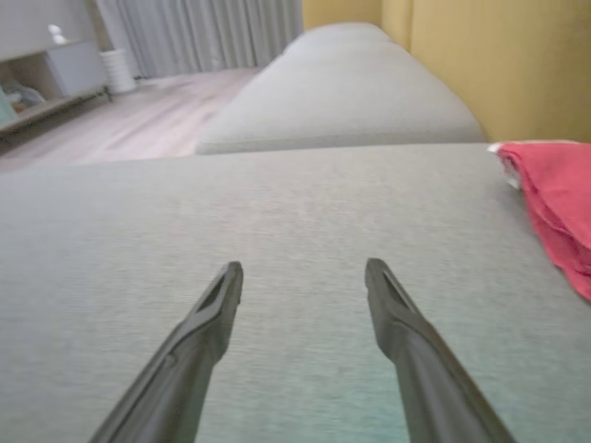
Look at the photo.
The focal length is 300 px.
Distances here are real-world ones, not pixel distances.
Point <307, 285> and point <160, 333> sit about 9.4 cm from each other.
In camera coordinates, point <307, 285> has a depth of 19.3 cm.
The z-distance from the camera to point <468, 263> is 19.6 cm.
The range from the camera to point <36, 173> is 44.5 cm.
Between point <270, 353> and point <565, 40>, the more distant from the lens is point <565, 40>.
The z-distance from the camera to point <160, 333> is 17.8 cm.
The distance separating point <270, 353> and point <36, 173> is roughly 48.4 cm.
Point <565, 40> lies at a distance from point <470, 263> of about 42.7 cm.
